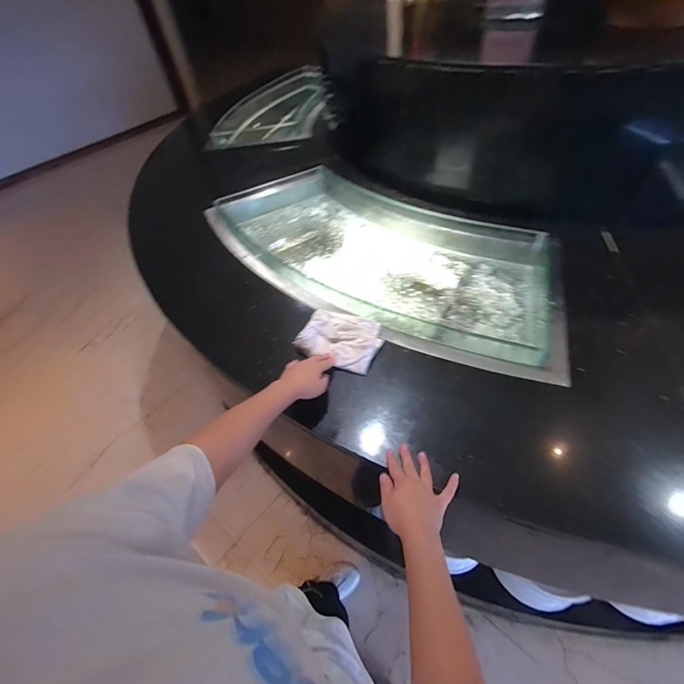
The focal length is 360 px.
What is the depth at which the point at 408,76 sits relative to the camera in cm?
103.0

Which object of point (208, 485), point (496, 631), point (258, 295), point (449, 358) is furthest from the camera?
point (496, 631)

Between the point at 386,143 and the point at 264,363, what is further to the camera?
the point at 386,143

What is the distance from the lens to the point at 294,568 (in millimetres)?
1283

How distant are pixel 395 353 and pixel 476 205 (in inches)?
24.21

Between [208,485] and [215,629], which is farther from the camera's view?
[208,485]

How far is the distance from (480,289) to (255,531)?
3.962 ft

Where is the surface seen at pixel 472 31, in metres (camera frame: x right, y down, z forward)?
(0.518, -1.232, 1.408)

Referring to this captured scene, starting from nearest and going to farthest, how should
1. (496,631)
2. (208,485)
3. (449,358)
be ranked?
(208,485)
(449,358)
(496,631)

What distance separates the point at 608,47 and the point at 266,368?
128.1 cm

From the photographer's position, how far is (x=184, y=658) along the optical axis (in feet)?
0.708

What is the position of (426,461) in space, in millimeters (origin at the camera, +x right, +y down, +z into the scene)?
(137, 192, 572)

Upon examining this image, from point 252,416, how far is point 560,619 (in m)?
1.243

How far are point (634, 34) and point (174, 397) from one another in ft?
7.167

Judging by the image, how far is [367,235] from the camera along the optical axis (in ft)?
3.669

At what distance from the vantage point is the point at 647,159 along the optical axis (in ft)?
2.670

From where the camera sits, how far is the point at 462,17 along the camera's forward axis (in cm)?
140.3

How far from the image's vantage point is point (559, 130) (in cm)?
86.0

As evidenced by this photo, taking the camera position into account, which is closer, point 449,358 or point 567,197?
point 449,358

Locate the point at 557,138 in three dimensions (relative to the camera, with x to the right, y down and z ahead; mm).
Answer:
(527, -497, 869)

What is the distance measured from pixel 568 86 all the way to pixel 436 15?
3.313 ft

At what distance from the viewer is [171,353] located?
6.500 feet

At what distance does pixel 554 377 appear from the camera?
2.157 ft
